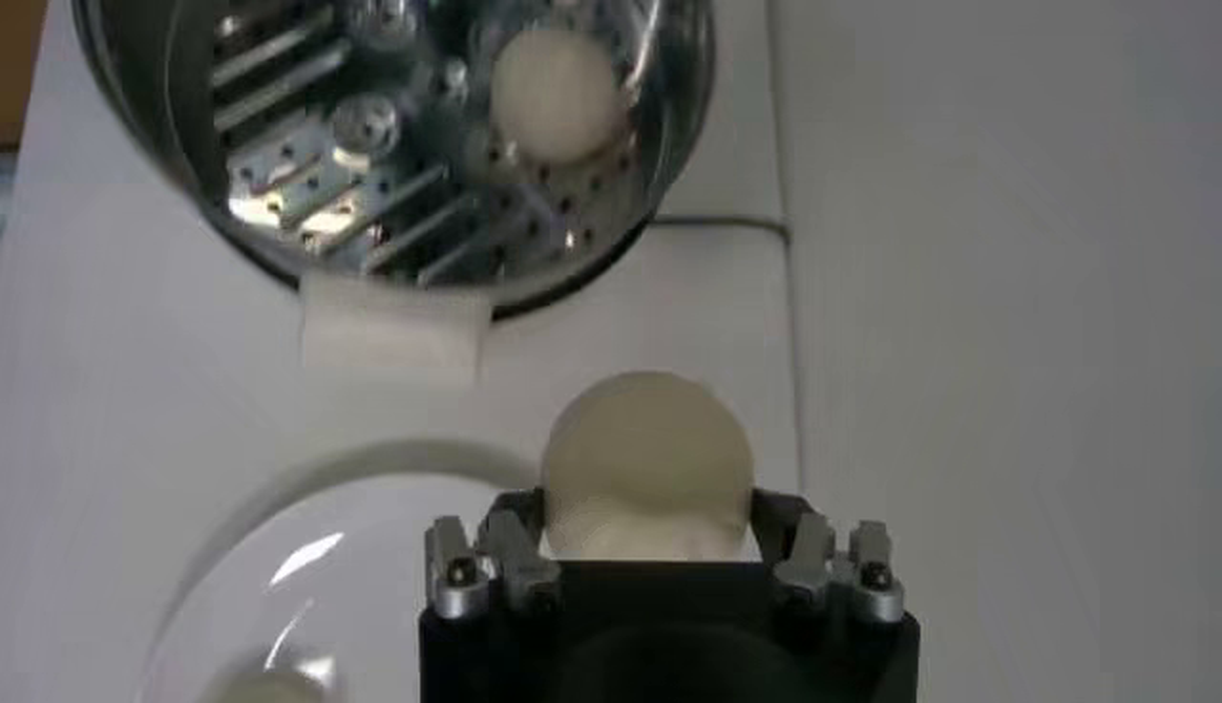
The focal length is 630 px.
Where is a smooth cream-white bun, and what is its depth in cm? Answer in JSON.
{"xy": [558, 102], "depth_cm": 34.6}
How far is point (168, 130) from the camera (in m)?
0.322
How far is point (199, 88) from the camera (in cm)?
34.1
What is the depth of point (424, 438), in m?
0.475
